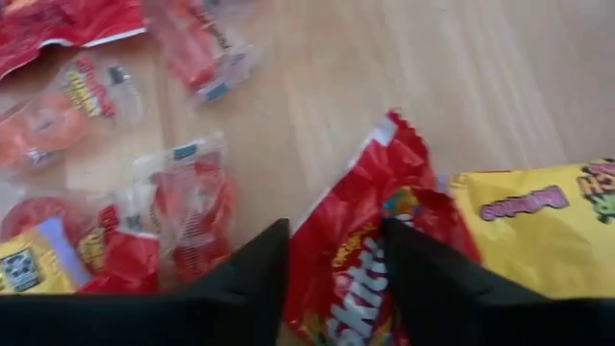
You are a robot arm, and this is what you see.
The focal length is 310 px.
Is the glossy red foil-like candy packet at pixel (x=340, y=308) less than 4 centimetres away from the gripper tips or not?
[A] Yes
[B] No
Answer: [A]
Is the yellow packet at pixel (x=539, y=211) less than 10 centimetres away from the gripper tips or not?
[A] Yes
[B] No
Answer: [A]
